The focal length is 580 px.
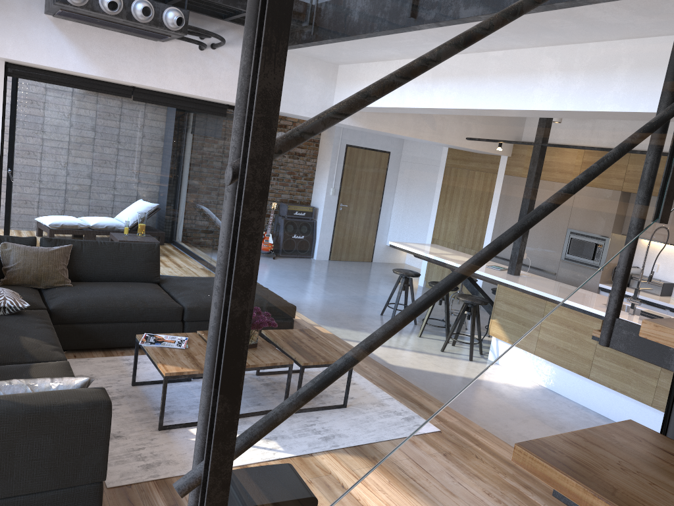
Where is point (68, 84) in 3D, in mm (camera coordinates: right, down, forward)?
(-2543, -1681, 5519)

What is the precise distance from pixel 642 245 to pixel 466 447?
15.8 feet

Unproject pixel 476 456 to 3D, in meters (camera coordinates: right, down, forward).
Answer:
(0.86, 1.20, 3.60)

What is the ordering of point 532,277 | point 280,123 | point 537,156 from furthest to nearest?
point 532,277
point 537,156
point 280,123

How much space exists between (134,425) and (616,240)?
3.01 meters

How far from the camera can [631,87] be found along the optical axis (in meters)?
0.91

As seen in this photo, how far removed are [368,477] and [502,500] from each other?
73 centimetres

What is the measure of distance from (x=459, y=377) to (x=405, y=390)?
100mm

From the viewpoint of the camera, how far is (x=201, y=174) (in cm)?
665

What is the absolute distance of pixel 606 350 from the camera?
507 centimetres

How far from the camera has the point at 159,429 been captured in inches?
130

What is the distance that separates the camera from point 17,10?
4790 mm

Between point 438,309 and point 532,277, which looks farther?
point 532,277

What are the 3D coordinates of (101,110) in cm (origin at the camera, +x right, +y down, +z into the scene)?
(-252, -162, 624)

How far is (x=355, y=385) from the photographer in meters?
0.75

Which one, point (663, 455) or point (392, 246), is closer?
point (392, 246)

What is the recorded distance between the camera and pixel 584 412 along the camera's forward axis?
519 centimetres

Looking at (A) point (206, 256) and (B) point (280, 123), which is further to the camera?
(A) point (206, 256)

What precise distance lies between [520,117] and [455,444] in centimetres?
327

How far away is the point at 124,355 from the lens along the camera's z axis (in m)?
4.33

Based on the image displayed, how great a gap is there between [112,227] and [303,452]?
20.7ft

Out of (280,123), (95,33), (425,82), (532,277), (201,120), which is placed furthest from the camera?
(201,120)

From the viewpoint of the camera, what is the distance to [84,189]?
636 centimetres
